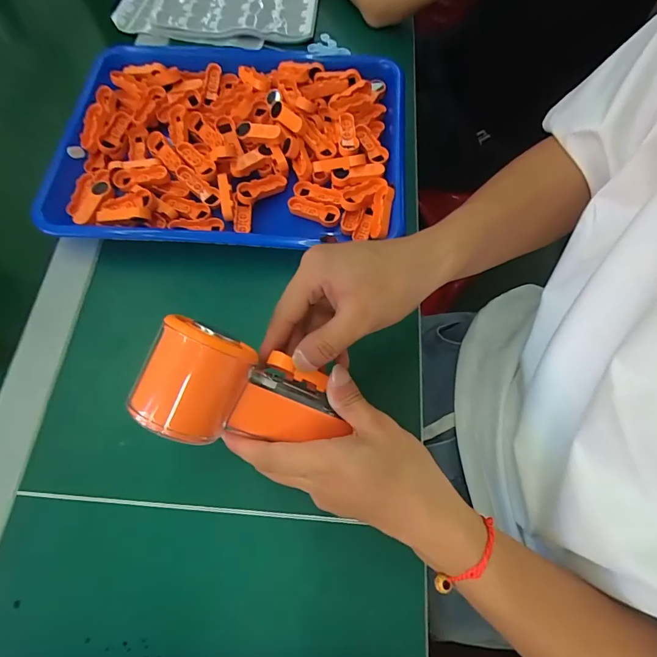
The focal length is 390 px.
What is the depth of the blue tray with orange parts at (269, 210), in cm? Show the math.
Edges: (56, 147), (405, 163)
Real size: about 35.4 cm
Size in the image = sqrt((405 - 56)^2 + (163 - 147)^2) = 349 px
Depth = focal length * real size / size in the image = 390 * 35.4 / 349 = 39.6 cm
